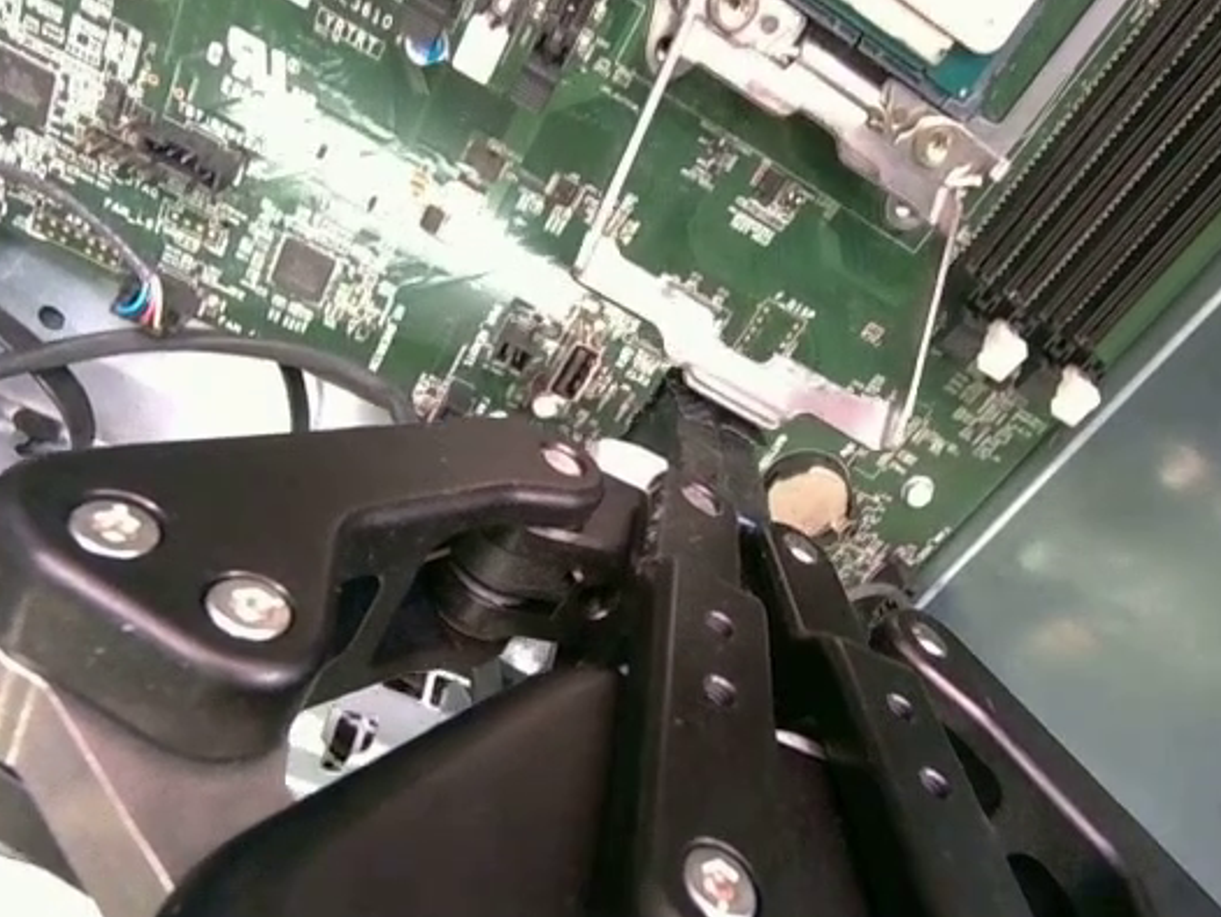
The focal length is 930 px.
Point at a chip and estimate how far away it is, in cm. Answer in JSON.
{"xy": [22, 87], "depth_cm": 17.1}
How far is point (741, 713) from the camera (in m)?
0.082
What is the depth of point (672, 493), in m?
0.125
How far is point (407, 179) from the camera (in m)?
0.181
